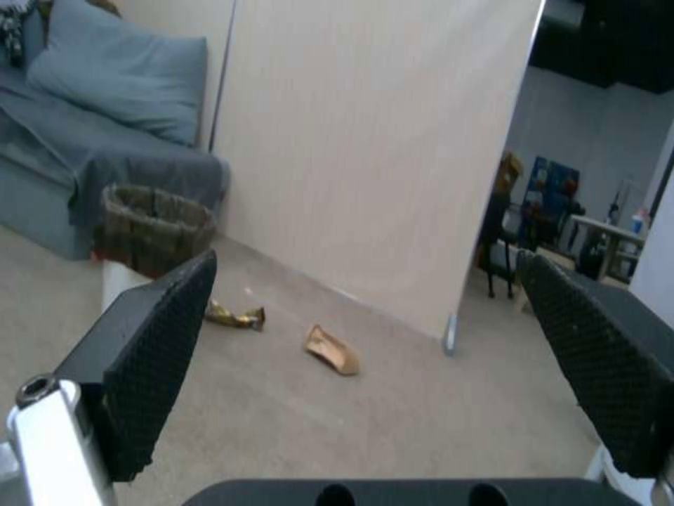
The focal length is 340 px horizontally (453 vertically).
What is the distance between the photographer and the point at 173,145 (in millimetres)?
1544

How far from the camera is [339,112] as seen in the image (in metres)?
1.637

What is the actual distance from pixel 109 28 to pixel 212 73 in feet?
1.504

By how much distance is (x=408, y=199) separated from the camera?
1.629m

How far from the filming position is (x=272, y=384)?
92.0 centimetres

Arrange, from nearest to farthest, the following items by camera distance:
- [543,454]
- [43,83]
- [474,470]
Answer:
[474,470], [543,454], [43,83]

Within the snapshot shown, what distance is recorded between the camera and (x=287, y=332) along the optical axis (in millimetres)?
1195

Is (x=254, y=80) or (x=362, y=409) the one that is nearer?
(x=362, y=409)

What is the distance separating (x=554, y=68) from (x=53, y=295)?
6947 millimetres

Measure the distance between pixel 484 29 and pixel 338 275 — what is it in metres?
1.066

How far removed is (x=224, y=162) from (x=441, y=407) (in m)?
1.339

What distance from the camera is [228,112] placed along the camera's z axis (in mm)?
1754

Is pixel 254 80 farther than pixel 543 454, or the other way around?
pixel 254 80

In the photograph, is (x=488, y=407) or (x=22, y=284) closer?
(x=22, y=284)

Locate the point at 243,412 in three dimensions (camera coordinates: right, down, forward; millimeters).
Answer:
(-222, 278, 796)

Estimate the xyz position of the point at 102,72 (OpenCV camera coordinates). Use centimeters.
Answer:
(-105.9, -60.8, 151.4)

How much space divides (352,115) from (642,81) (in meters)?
6.137

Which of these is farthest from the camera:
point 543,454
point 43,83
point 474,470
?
point 43,83

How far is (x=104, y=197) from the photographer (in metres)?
0.758

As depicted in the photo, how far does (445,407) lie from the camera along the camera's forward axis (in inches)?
44.73

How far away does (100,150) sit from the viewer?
3.387 ft

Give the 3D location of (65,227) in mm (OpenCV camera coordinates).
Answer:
(-861, -61, 1066)

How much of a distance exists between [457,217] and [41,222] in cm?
159.3
